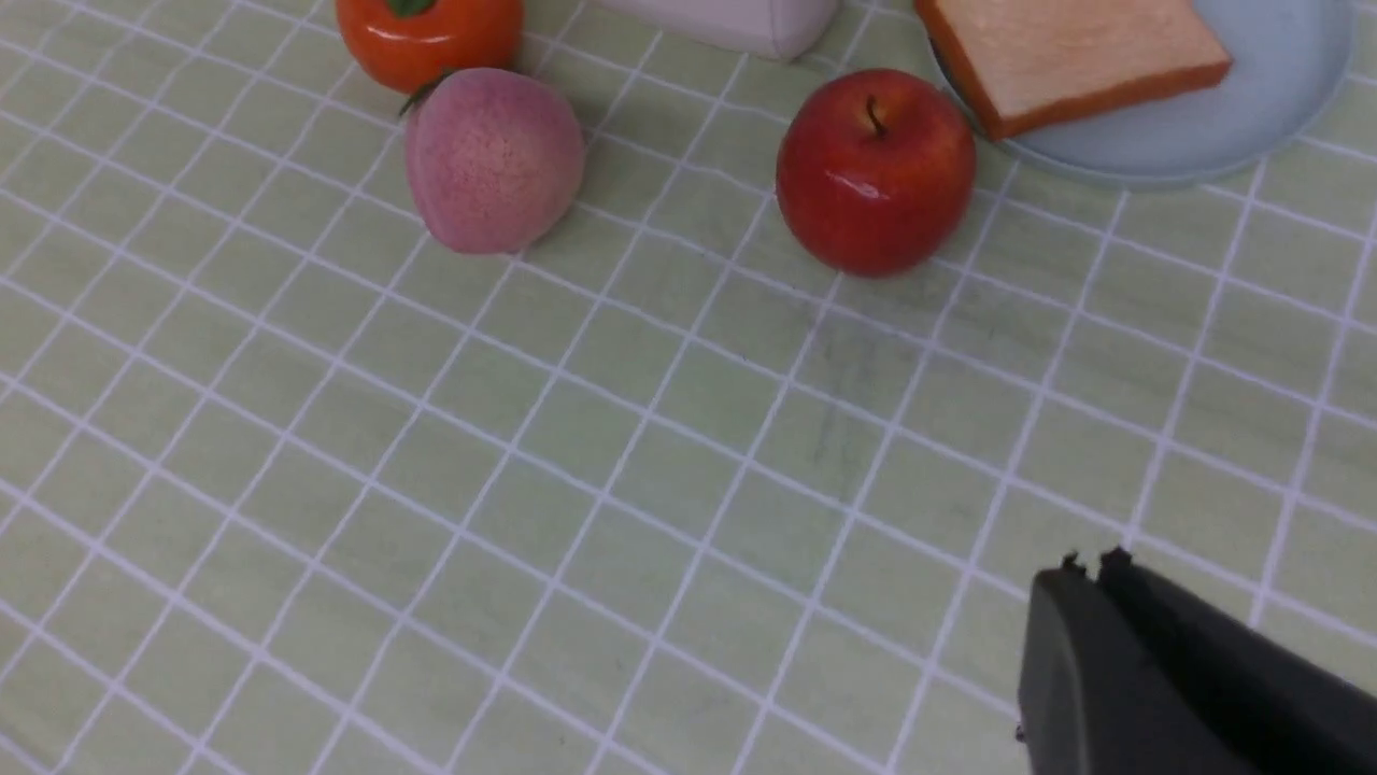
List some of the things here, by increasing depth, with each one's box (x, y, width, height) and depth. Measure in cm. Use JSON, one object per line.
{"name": "red apple", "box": [777, 69, 199, 209], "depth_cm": 37.4}
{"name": "pink peach", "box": [404, 68, 180, 186], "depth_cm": 40.7}
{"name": "bread slice", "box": [914, 0, 319, 141], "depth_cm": 41.5}
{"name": "light blue plate", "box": [1000, 0, 355, 188], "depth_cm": 44.1}

